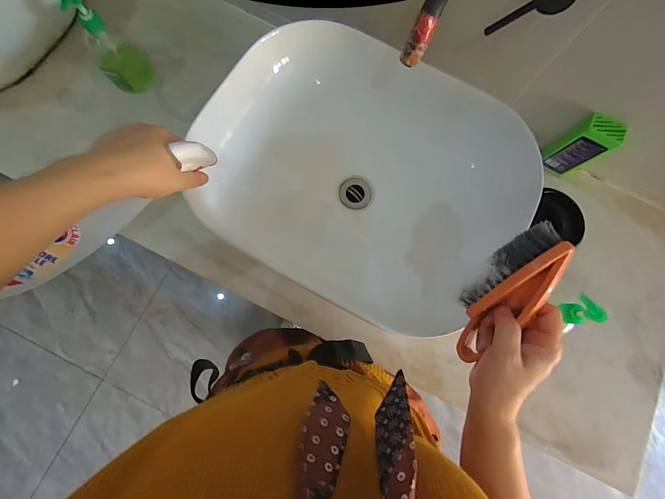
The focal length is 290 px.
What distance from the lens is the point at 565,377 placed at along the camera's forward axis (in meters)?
0.531

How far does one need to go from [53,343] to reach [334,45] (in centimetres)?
156.1

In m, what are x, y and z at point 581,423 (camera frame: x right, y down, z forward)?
(0.437, 0.305, 0.517)

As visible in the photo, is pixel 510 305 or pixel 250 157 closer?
pixel 510 305

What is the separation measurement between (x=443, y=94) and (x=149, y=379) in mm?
1421

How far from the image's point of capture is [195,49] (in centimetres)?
60.2

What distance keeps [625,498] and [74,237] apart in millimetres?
1971

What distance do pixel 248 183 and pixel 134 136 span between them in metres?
0.217

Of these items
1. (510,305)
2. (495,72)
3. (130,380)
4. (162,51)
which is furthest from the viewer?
(130,380)

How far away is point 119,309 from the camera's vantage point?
4.071 feet

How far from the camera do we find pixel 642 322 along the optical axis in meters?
0.546

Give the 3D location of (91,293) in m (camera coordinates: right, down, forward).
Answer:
(-1.030, 0.187, 1.257)

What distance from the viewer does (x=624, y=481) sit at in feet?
1.618

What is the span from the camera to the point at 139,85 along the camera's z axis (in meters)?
0.570

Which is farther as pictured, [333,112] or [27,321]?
[27,321]

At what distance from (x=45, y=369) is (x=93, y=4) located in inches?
53.42

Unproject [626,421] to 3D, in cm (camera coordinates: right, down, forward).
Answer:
(52.2, 30.4, 52.1)

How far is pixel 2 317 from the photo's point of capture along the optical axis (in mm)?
1193

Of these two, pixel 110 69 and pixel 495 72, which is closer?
pixel 495 72

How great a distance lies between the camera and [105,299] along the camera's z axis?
1.259 metres

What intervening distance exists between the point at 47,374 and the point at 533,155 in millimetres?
1779

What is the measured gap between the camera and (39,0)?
48.3cm

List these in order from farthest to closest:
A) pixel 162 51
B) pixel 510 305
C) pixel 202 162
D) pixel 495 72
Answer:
1. pixel 162 51
2. pixel 495 72
3. pixel 202 162
4. pixel 510 305
